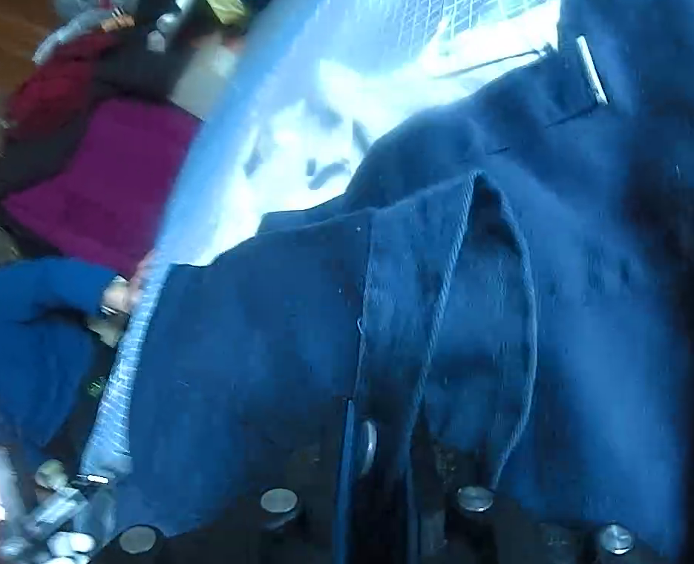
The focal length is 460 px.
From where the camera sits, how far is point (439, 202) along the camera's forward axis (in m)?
0.159

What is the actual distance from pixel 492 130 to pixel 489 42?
80 millimetres

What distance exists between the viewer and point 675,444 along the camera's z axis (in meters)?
0.093

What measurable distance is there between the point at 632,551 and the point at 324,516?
5.5 cm

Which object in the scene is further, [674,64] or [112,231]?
[112,231]

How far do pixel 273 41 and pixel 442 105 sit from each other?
0.733m

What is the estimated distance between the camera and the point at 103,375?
1058 millimetres

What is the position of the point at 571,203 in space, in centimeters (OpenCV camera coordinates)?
(7.6, -2.7, 14.2)

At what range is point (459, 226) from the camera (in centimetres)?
14.8

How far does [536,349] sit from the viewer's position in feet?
0.413

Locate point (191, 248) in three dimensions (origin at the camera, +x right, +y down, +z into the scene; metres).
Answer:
(-0.218, -0.049, 0.622)

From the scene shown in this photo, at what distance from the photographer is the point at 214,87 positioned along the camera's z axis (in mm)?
1304

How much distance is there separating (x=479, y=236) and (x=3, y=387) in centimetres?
121.3

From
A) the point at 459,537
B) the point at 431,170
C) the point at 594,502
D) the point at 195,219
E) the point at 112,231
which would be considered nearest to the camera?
the point at 459,537

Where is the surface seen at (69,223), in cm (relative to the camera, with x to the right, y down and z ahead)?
(-72.7, -16.2, 104.6)

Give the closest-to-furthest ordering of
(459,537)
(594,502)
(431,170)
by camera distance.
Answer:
(459,537) < (594,502) < (431,170)

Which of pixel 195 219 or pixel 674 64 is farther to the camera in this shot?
pixel 195 219

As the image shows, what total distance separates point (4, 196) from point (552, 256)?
4.376 ft

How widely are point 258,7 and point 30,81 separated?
0.796 metres

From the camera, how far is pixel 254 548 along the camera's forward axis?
6.3 cm

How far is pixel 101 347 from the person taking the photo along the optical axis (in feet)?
3.573

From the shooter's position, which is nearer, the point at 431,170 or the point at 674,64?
the point at 674,64

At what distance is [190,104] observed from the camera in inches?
52.22
